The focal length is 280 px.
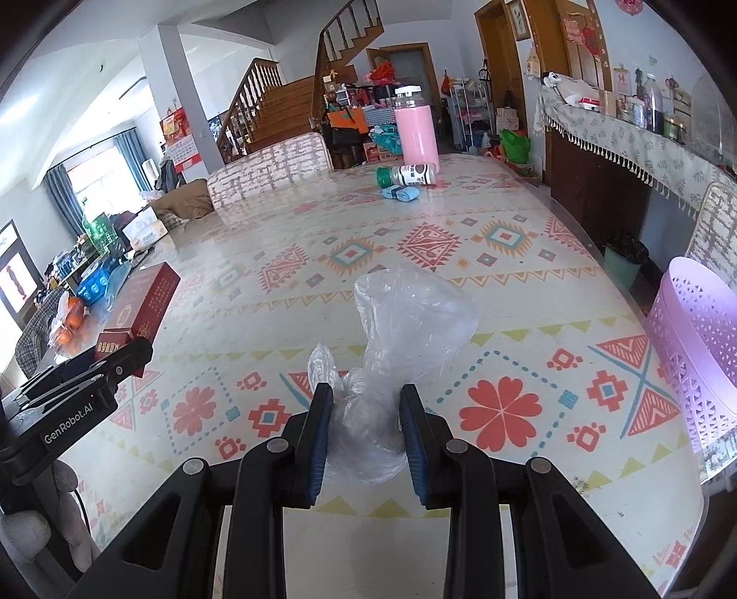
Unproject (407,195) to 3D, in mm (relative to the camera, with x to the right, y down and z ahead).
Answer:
(69, -189, 405)

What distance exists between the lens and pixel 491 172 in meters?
0.462

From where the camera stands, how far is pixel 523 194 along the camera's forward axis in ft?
1.215

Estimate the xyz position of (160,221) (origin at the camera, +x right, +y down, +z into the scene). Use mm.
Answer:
(-709, -337, 759)

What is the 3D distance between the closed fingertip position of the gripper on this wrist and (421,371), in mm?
30

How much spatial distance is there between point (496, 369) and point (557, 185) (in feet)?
5.517

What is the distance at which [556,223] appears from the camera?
294mm

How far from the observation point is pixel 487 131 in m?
2.928

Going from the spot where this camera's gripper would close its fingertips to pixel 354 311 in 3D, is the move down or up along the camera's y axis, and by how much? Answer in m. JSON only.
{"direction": "up", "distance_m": 0.042}

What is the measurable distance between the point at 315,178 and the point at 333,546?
0.763m

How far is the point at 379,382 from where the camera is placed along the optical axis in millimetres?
126

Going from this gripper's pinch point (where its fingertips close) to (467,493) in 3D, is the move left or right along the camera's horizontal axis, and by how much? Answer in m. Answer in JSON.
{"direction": "right", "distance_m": 0.025}

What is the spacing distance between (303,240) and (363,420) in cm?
33.7

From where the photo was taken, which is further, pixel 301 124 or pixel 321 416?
pixel 301 124

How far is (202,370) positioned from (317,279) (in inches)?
6.26

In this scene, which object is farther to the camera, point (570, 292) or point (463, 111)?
point (463, 111)

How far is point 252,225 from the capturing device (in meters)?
0.524

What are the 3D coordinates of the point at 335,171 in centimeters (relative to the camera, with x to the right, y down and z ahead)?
(-7.6, -39.5, 68.8)

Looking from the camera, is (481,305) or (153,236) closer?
(481,305)

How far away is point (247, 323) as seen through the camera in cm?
28.7

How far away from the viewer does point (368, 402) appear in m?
0.115

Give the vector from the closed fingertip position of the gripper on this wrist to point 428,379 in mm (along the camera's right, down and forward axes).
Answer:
(32, -5, 7)

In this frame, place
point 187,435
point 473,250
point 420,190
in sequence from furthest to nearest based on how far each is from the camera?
1. point 420,190
2. point 473,250
3. point 187,435

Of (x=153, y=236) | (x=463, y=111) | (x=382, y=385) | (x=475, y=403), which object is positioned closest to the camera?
(x=382, y=385)

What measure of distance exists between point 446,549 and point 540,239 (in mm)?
317

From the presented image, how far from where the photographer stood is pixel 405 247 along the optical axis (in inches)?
12.54

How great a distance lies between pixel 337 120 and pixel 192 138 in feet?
4.876
